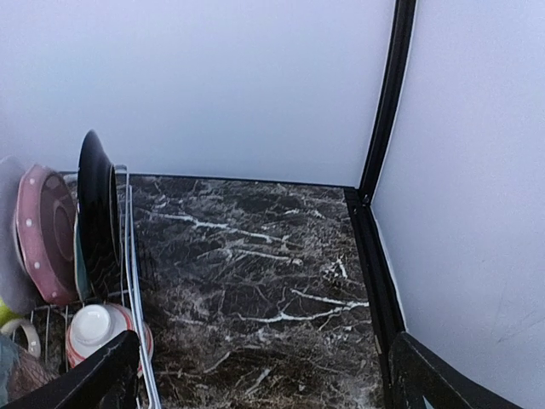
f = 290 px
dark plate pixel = (x=95, y=204)
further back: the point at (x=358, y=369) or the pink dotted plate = The point at (x=358, y=369).
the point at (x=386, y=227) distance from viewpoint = 547 mm.
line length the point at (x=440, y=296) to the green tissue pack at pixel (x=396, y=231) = Not visible.
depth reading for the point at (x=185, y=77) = 530 mm.
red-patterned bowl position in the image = (x=94, y=328)
